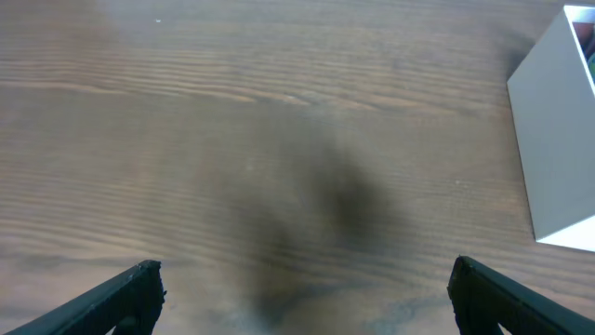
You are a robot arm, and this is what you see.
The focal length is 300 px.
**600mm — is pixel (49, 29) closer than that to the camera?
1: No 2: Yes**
2

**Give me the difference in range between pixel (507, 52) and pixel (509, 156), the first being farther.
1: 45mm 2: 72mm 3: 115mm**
2

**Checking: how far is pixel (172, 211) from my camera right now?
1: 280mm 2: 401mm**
1

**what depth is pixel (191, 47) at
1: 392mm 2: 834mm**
1

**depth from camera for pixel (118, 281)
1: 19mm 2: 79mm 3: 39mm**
2

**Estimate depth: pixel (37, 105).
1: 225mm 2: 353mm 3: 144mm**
2

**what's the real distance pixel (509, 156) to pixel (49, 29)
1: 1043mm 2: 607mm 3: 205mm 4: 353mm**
2

